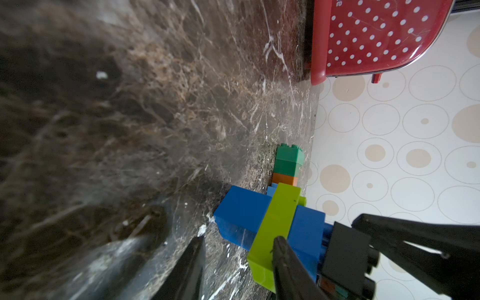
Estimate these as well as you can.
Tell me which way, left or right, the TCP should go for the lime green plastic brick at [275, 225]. right
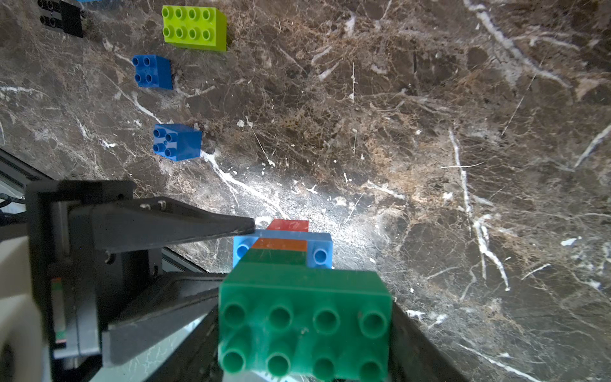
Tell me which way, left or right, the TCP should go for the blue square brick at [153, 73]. left
